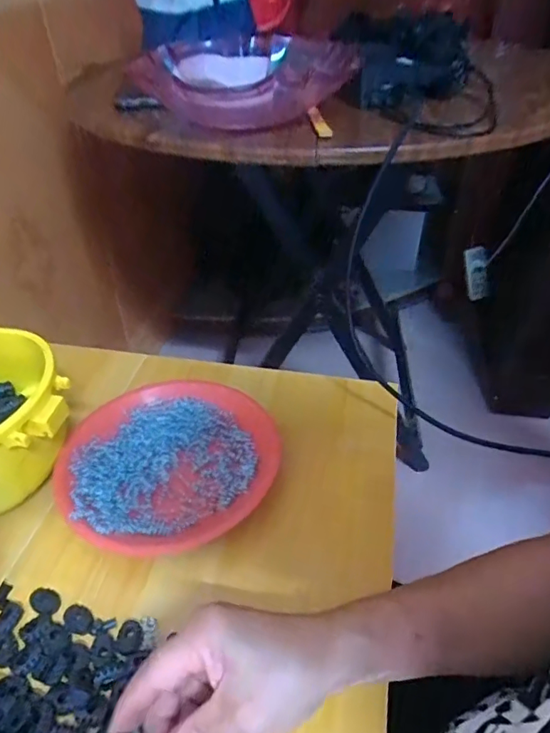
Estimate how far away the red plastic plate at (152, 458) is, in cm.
47.6
